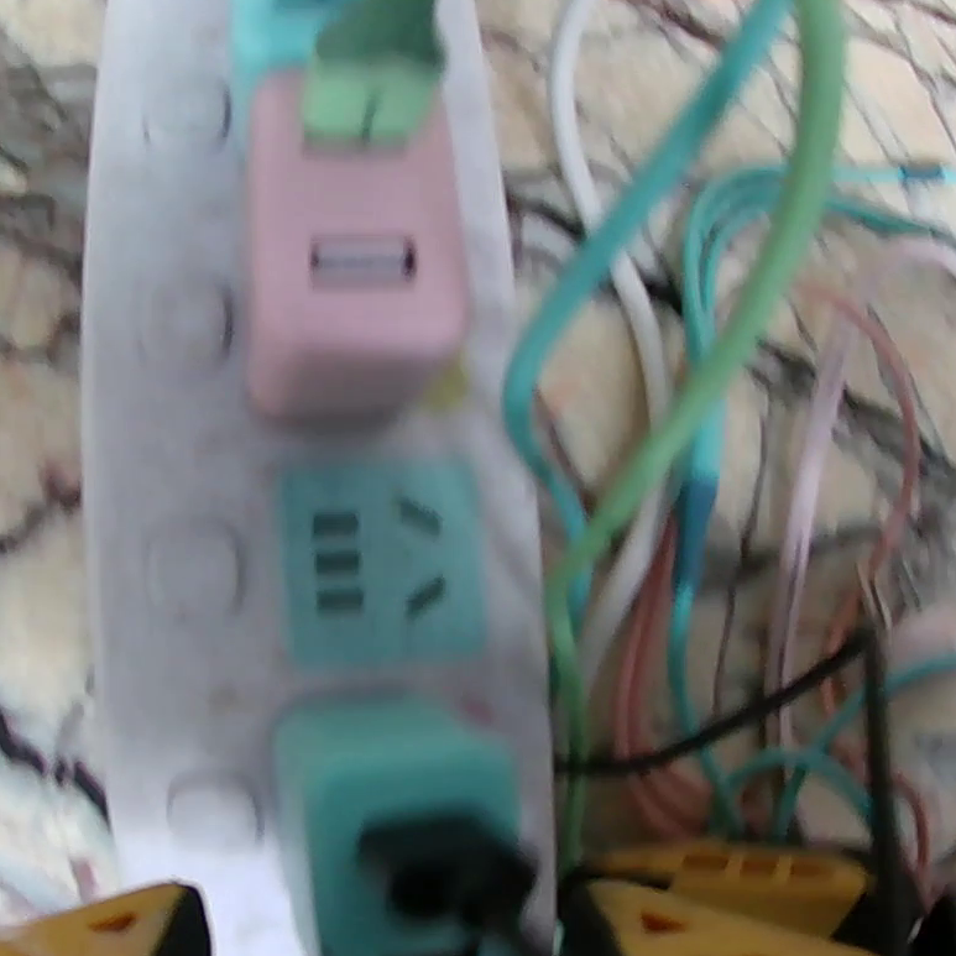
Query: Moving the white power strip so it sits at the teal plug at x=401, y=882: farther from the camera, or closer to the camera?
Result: closer
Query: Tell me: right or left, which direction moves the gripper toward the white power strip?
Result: left
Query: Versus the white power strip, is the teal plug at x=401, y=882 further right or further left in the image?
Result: right
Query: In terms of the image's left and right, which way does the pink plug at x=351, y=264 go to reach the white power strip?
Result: left
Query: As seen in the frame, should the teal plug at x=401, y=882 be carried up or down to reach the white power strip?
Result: up
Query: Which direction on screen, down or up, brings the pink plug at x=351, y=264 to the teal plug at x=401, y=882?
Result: down
